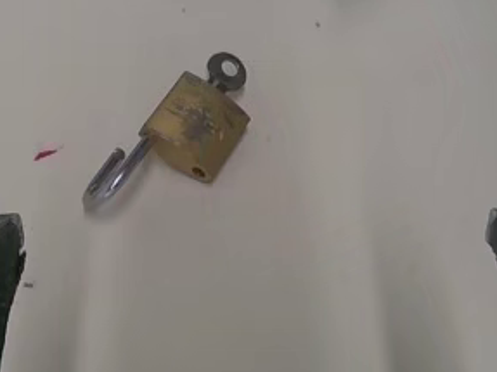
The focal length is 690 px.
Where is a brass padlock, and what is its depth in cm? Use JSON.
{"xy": [196, 125], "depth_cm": 18.8}
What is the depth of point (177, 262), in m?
0.184
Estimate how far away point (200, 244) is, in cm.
18.6
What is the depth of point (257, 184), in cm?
19.4
